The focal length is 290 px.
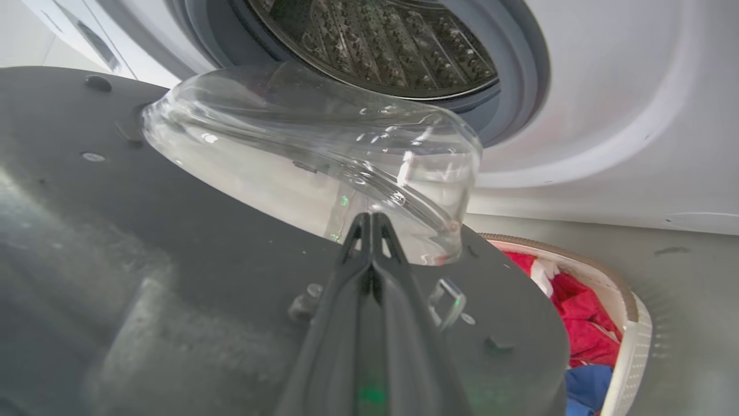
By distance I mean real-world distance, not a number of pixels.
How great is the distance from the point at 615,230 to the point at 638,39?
42.5 centimetres

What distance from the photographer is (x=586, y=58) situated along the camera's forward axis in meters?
0.17

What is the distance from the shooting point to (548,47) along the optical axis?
0.17m

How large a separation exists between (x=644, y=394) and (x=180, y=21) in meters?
0.72

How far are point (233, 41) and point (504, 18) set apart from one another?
26.5 cm

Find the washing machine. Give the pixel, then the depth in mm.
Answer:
(605, 115), 214 mm

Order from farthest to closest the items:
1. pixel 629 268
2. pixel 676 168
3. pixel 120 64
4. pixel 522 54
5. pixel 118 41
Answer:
pixel 629 268
pixel 120 64
pixel 118 41
pixel 676 168
pixel 522 54

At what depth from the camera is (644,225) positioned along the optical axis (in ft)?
1.28

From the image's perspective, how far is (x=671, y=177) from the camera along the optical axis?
0.784 ft

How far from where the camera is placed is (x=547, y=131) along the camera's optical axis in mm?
264

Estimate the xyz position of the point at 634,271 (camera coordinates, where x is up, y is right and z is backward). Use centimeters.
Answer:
(-10.4, 41.5, -42.6)

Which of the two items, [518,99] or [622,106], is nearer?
[622,106]

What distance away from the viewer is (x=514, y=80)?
213 millimetres

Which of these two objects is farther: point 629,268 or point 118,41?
point 629,268

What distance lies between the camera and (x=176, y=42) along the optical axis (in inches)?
11.77

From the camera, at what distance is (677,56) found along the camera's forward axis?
0.14 m

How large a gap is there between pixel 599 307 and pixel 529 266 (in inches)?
4.66

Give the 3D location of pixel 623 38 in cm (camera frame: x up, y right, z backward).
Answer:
(9.0, 14.0, -14.8)
